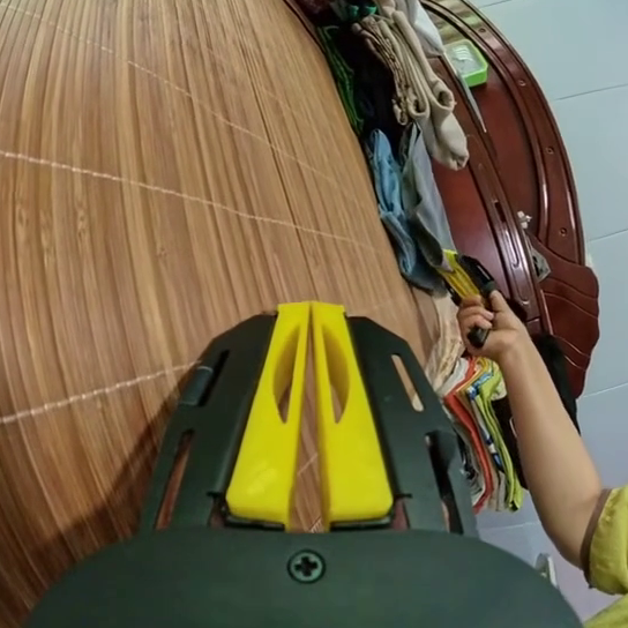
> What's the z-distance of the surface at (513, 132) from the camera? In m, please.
0.949 metres.
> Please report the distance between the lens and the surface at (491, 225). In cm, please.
89.7 centimetres.
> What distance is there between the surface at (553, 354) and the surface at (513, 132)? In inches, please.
31.3 inches.
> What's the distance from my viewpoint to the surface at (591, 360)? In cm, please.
95.1 centimetres.
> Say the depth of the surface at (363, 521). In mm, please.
61 millimetres.
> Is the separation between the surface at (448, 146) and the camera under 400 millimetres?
No.
